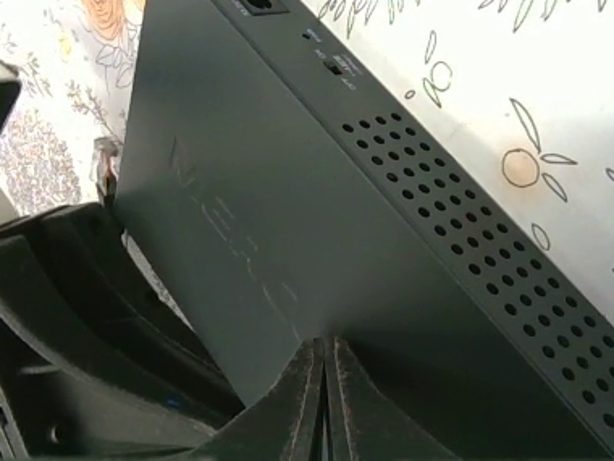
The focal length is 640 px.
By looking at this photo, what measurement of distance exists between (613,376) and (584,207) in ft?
0.103

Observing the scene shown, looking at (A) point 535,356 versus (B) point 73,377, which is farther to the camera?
(B) point 73,377

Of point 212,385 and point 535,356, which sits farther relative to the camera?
point 212,385

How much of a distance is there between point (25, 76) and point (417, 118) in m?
0.258

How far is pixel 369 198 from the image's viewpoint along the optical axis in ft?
0.409

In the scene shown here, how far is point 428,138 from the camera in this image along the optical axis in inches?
5.46

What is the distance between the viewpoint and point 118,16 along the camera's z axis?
237 millimetres

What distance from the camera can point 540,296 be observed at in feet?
0.383

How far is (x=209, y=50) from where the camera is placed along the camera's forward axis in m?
0.152

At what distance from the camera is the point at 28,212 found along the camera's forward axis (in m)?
0.398

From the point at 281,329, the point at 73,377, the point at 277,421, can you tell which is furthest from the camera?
the point at 73,377

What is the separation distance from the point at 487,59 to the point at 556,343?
0.186 feet

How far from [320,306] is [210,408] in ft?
0.222

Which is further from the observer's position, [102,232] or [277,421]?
[102,232]

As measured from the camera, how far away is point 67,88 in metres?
0.293

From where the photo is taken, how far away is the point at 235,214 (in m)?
0.164

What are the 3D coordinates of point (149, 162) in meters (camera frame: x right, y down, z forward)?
(-0.047, -0.020, 0.192)

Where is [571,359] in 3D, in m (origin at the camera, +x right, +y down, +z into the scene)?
(0.046, 0.023, 0.108)

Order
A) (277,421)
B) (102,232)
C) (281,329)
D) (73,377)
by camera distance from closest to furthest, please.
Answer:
(277,421), (281,329), (73,377), (102,232)

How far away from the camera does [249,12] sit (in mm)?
147

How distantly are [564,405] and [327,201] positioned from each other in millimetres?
61

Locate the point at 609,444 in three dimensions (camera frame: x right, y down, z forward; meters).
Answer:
(0.050, 0.035, 0.099)
